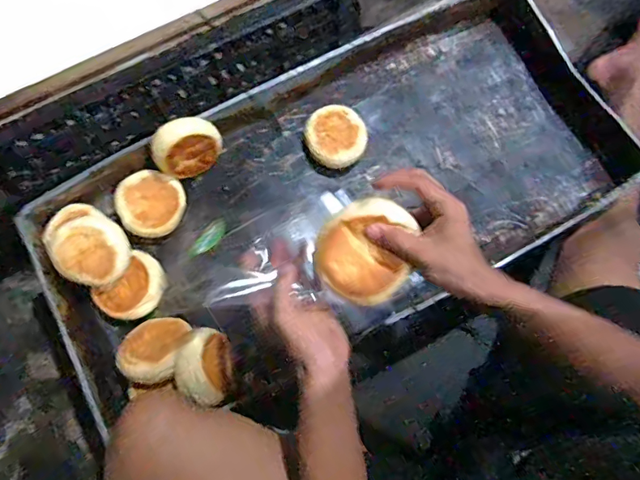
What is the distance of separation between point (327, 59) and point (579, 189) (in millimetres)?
436

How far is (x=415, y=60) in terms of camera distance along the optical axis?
29.83 inches

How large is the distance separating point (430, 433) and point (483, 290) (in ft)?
0.476

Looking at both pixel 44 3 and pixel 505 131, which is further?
pixel 505 131

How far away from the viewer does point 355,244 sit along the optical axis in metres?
0.413

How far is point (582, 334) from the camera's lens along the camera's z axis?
40.7 centimetres

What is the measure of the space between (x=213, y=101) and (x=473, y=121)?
0.419m

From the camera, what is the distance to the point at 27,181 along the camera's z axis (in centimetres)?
63.0

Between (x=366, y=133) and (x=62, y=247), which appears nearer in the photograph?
(x=62, y=247)

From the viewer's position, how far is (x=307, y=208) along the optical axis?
694 millimetres

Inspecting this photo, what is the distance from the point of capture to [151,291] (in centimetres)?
64.1

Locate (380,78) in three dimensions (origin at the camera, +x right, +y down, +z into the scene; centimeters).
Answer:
(9.7, -26.1, 73.7)

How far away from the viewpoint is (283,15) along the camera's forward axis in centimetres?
66.4

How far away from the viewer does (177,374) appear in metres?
0.560

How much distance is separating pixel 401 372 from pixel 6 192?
1.849ft

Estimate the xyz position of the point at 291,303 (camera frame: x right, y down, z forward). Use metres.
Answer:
(-0.025, 0.055, 0.399)

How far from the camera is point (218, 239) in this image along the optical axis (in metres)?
0.681

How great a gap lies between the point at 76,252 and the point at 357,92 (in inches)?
18.67

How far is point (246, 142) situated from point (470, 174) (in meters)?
0.353

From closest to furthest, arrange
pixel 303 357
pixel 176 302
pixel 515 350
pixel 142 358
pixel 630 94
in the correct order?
pixel 303 357 < pixel 515 350 < pixel 142 358 < pixel 176 302 < pixel 630 94

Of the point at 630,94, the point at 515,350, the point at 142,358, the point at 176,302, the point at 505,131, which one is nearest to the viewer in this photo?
the point at 515,350

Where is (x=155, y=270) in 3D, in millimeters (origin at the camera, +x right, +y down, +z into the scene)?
(-235, 44, 649)

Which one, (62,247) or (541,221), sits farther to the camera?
(541,221)
